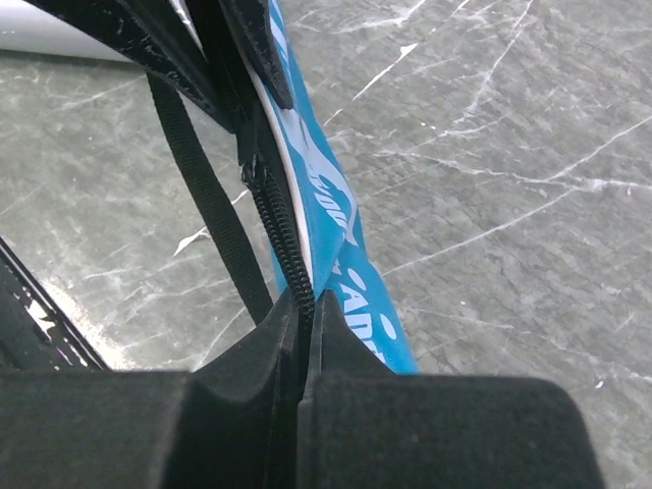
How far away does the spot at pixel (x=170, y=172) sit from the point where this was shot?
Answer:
41.8 centimetres
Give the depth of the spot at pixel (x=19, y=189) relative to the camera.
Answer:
41.1 centimetres
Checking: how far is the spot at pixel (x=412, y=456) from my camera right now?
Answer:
3.0 centimetres
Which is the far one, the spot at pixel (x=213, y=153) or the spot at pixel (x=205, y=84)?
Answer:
The spot at pixel (x=213, y=153)
